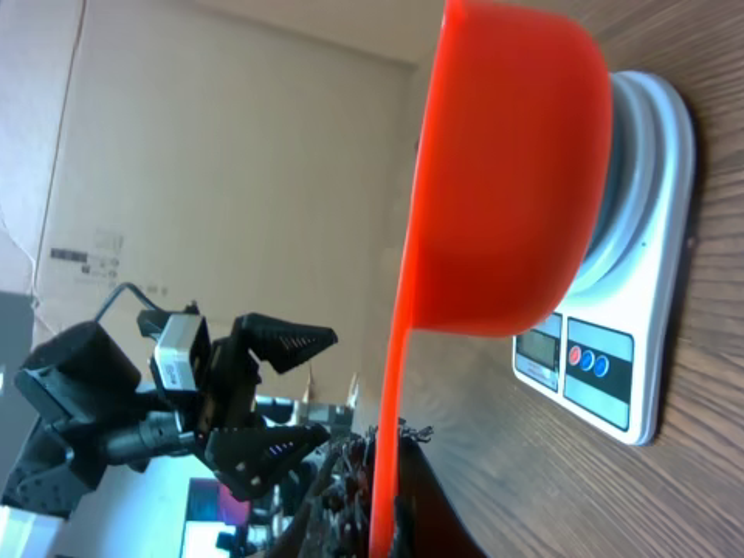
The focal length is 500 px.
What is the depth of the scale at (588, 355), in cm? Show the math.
Physical span ≈ 21.0 cm
Edges: (579, 416), (632, 72)
Apparent span = √((632 − 579)² + (416 − 72)²) = 348 px
Distance from the camera = focal length × physical span / apparent span = 500 × 21.0 / 348 = 30.2 cm
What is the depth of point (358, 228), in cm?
109.0
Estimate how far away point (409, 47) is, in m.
0.915
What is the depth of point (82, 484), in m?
0.405
